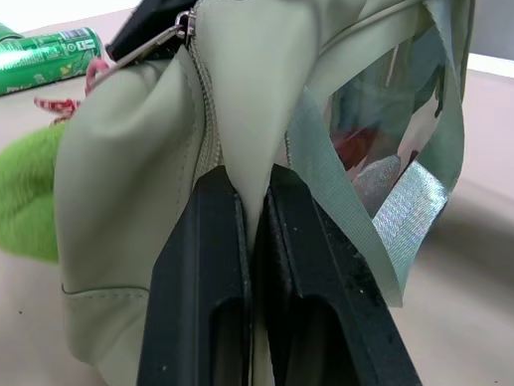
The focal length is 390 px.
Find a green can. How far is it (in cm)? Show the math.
Location: (10, 66)
Edge pixels: (31, 37), (42, 84)
Span in the image = √((42 - 31)² + (84 - 37)²) = 48 px
Physical span ≈ 5.4 cm
Distance = focal length × physical span / span in the image = 390 × 5.4 / 48 = 43.9 cm
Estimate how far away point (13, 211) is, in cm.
11.3
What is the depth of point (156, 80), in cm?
10.9
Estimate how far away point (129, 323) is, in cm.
11.9
